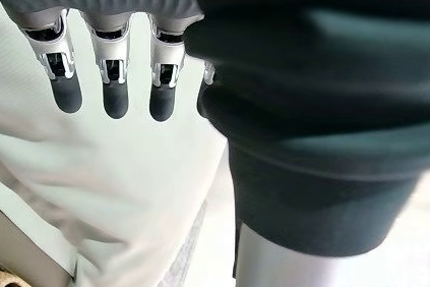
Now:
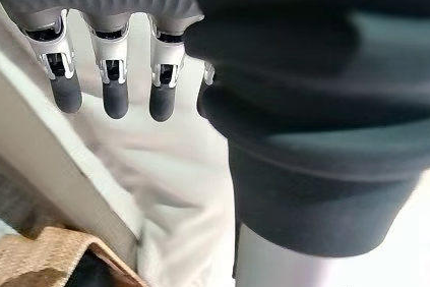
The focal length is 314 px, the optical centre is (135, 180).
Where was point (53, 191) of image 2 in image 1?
out of view
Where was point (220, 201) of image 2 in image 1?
[146, 235]
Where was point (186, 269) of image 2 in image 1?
out of view
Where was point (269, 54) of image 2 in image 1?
on the gripper
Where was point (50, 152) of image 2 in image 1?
out of view
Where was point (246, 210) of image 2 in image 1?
on the gripper
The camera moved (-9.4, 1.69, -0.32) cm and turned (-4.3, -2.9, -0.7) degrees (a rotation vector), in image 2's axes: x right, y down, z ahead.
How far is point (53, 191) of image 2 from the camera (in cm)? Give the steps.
Match in image 1: out of view, so can't triangulate
Estimated depth ≈ 45.1 cm
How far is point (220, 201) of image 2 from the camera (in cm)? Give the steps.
Match in image 1: (146, 235)
Lens distortion: small
Corrected for the turn = (146, 235) rotated by (4.3, 2.9, 0.7) degrees = (161, 211)
Disparity in x = 161 - 220 = -59 px
Pixels from centre = 161 - 135 = 26 px
Depth = (focal length · move right - pixels from centre · move ahead) / disparity = (314 · (-9.4) - 26 · (-0.32)) / (-59) = (-2951.6 - (-8.32)) / (-59) = -2943.28 / (-59) = 49.9 cm
